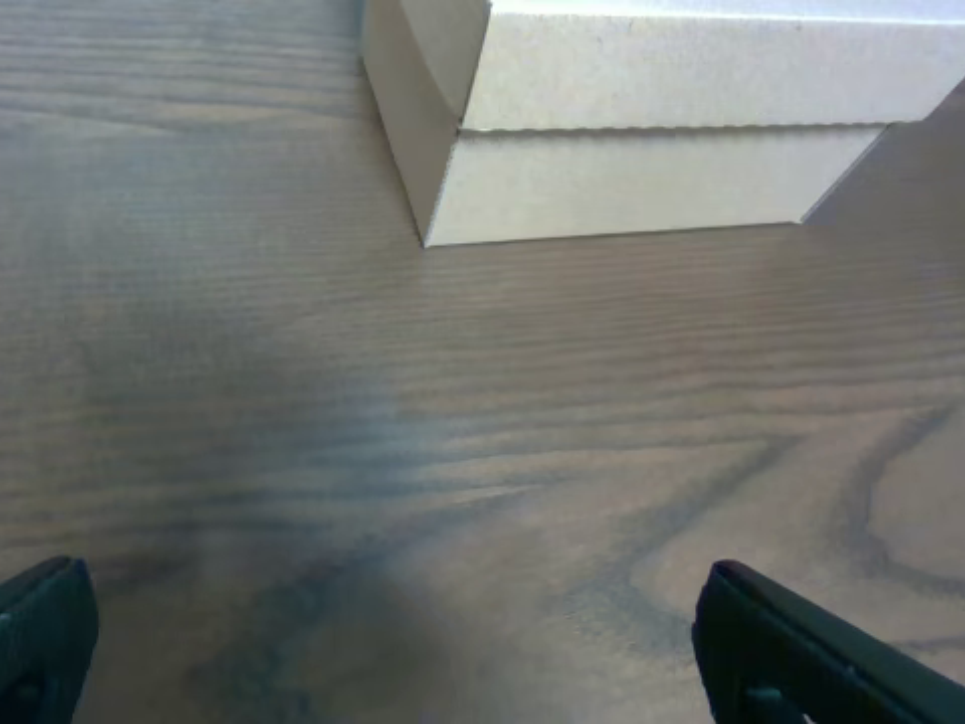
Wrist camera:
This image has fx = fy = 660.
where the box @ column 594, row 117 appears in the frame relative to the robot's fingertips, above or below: above
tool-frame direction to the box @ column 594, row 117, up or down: up
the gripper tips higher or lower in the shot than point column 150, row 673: higher
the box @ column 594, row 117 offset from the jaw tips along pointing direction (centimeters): 16
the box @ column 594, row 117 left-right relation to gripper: right
